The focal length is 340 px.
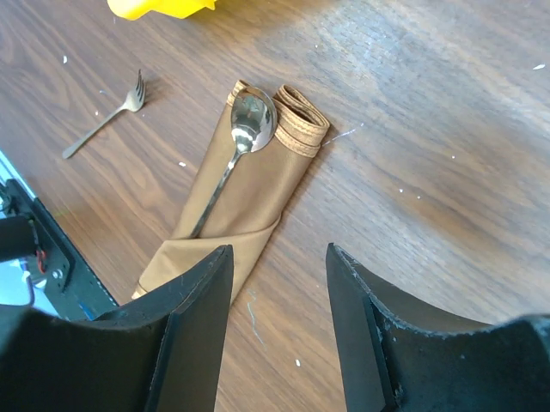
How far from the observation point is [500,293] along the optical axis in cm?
20.4

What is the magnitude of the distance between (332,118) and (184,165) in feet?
0.520

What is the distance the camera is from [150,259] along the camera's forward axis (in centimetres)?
38.3

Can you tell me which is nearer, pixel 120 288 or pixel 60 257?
pixel 120 288

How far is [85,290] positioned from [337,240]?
38.9 cm

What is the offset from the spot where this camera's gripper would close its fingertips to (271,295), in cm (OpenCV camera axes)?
(-0.8, 5.7, 15.0)

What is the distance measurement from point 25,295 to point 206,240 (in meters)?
0.471

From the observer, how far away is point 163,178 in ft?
1.145

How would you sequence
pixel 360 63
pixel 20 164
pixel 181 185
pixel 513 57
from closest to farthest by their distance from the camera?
pixel 513 57
pixel 360 63
pixel 181 185
pixel 20 164

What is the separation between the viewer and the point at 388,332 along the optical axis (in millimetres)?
65

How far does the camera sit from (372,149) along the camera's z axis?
0.231 meters

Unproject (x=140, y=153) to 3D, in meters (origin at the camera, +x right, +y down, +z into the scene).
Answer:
(-0.152, -0.063, 0.362)

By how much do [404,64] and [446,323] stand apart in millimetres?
192

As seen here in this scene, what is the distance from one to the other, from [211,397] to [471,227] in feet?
0.586

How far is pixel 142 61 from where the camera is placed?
338 millimetres

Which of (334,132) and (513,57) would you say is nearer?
(513,57)

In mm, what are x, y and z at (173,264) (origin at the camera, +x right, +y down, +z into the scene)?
(-108, 53, 337)

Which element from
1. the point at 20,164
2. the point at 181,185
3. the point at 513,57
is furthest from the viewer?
the point at 20,164

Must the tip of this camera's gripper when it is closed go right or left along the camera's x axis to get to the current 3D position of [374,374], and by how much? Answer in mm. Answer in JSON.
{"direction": "right", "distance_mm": 22}

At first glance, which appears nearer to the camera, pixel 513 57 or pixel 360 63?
pixel 513 57

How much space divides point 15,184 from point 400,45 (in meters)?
0.587

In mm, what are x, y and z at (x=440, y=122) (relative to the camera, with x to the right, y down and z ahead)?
(98, -55, 207)

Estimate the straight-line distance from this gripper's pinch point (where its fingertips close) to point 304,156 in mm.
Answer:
109

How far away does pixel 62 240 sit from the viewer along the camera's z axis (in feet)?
1.578

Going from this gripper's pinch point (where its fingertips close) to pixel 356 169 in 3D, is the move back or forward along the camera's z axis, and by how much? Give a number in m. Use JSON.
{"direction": "forward", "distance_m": 0.090}

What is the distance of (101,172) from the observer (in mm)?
406

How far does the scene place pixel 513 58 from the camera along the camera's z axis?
183 mm
